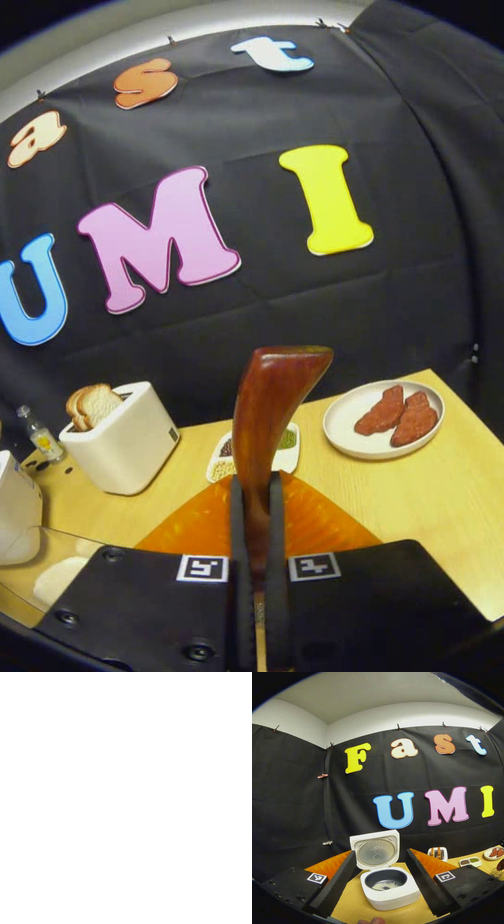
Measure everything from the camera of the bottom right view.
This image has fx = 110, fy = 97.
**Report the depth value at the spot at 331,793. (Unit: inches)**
40.8 inches

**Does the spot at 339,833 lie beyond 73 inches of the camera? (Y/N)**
N

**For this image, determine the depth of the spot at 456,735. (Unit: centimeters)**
72.9 centimeters

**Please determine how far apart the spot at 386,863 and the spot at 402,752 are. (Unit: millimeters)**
960 millimeters

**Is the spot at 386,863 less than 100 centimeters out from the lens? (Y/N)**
Y

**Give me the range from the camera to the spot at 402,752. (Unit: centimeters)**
89.2 centimeters

